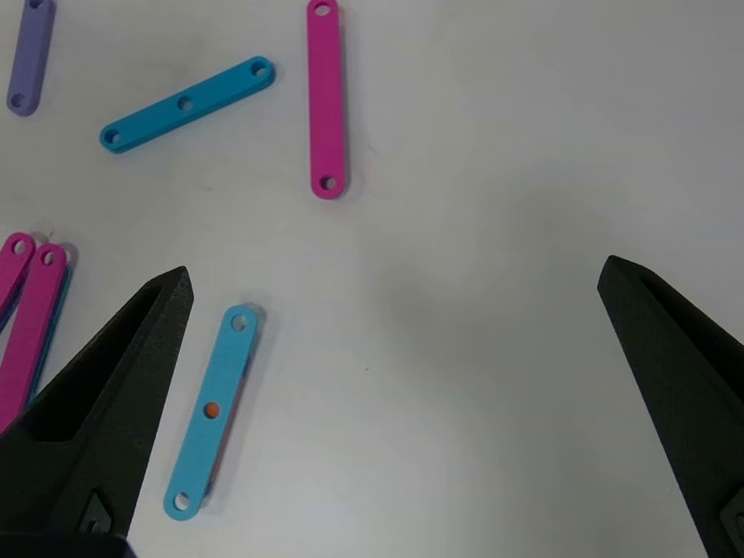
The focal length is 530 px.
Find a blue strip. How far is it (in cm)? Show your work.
Pixel: (248, 78)
Opposite edges: (103, 145), (273, 66)
Size in pixels = sqrt((273 - 103)^2 + (145 - 66)^2) = 187 px
Physical size: about 11.8 cm
Depth = focal length * physical size / size in pixels = 530 * 11.8 / 187 = 33.4 cm
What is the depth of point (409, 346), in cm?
29.6
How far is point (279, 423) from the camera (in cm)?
29.7
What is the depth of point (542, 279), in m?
0.295
